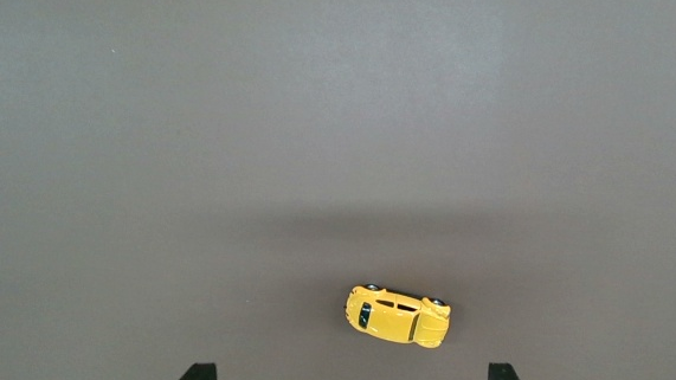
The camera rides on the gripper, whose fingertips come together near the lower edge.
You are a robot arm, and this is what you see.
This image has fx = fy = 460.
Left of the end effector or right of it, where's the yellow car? right
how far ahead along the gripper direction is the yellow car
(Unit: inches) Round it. 11
